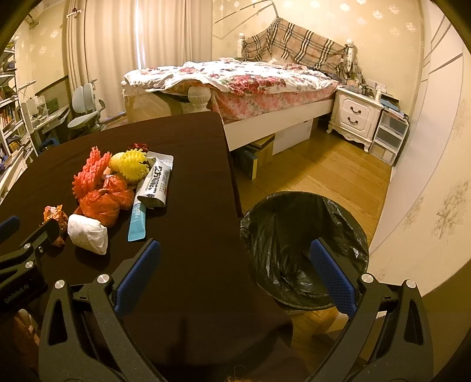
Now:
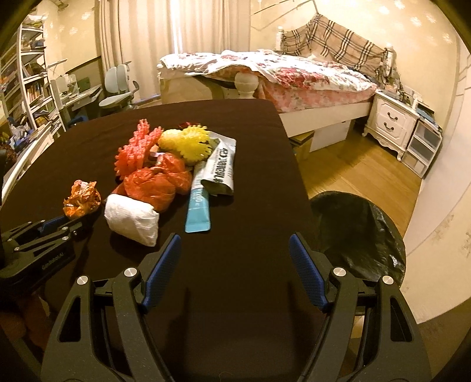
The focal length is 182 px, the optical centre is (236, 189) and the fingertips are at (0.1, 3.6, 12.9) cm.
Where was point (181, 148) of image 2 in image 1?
[123, 170]
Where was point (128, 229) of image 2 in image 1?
[84, 241]
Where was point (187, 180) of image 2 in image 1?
[129, 197]
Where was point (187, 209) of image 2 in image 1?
[129, 222]
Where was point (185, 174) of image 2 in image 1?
[126, 193]
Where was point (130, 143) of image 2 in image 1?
[83, 169]
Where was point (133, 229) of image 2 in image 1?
[87, 241]
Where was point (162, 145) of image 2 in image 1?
[111, 168]
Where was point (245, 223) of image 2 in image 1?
[174, 231]
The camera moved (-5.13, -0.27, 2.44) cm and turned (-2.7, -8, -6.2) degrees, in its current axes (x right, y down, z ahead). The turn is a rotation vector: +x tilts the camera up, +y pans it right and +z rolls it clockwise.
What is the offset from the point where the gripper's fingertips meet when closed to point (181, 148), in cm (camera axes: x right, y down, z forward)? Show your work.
Match in image 1: (123, 170)
Lens distortion: too large to triangulate
Estimated depth ≈ 19.3 cm
Right of the camera ≈ -6.1 cm
Down from the camera ≈ -4.7 cm
Offset = (right, down, depth) − fingertips = (-6.1, -4.7, 19.3) − (0.1, 3.6, 12.9) = (-6.2, -8.3, 6.4) cm
Would the fingertips close on that exact spot? no
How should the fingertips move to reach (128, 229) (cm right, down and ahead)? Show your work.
Match in image 1: (84, 241)
Lens distortion: too large to triangulate
Estimated depth ≈ 13.1 cm
Right of the camera ≈ -9.1 cm
Down from the camera ≈ 3.3 cm
Offset = (right, down, depth) − fingertips = (-9.1, 3.3, 13.1) − (0.1, 3.6, 12.9) = (-9.2, -0.3, 0.2) cm
Would the fingertips close on that exact spot? no
